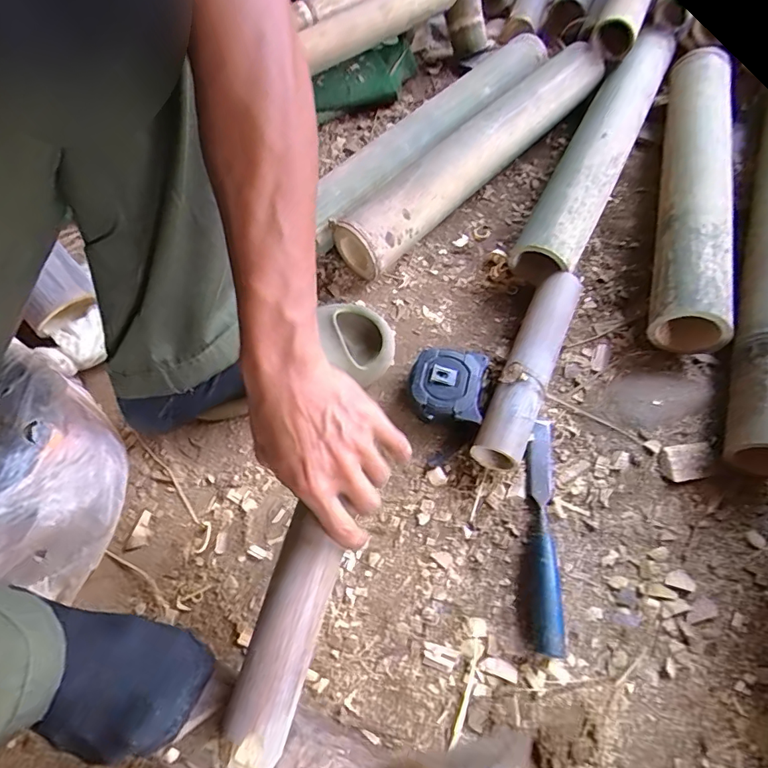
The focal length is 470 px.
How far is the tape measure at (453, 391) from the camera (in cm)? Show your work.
Opposite edges: (408, 386), (483, 386)
Actual size ≈ 8.2 cm
Apparent size = 483 - 408 = 75 px
Distance from the camera = focal length × actual size / apparent size = 470 × 8.2 / 75 = 51.4 cm
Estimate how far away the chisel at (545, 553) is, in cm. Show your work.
Opposite edges: (535, 423), (550, 658)
Actual size ≈ 22.5 cm
Apparent size = √((550 - 535)² + (658 - 423)²) = 235 px
Distance from the camera = focal length × actual size / apparent size = 470 × 22.5 / 235 = 45.0 cm
